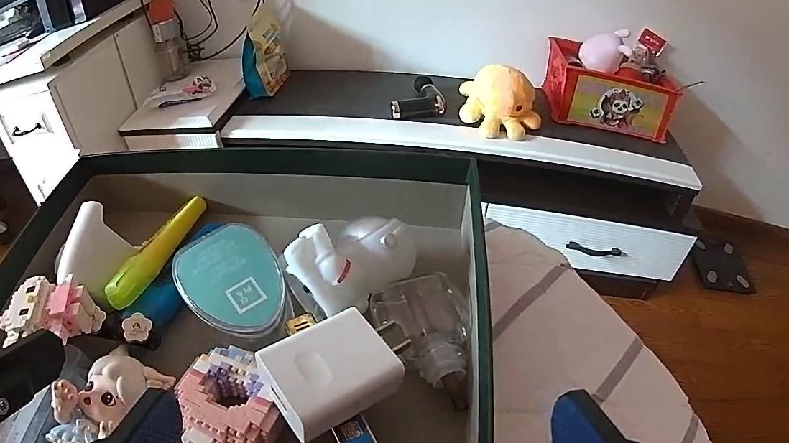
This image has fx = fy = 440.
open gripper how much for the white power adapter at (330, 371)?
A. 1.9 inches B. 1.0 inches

A

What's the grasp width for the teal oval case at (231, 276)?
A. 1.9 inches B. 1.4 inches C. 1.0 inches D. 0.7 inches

A

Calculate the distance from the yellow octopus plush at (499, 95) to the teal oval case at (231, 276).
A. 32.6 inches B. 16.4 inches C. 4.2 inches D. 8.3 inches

A

